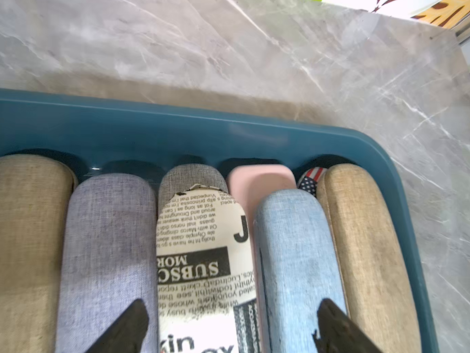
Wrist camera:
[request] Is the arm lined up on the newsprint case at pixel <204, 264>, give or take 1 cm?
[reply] No.
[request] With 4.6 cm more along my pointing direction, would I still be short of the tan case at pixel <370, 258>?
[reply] Yes.
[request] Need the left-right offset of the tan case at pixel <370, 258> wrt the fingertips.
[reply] Roughly 10.7 cm to the right for the tan case at pixel <370, 258>.
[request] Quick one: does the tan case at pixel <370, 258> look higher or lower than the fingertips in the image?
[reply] In the image, the tan case at pixel <370, 258> appears higher than the fingertips.
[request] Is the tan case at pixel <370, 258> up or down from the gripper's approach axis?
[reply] In the gripper's frame, pointing straight at the tan case at pixel <370, 258> requires the gripper to move down.
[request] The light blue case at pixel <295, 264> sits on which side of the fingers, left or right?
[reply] Right!
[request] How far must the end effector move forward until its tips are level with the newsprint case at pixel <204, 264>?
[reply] 3.9 cm from the fingertips.
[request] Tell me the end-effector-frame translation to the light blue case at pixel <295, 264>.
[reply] The TCP reaches the light blue case at pixel <295, 264> after a tool-frame translation of 4.6 cm to the right, 3.4 cm down and 5.9 cm forward.
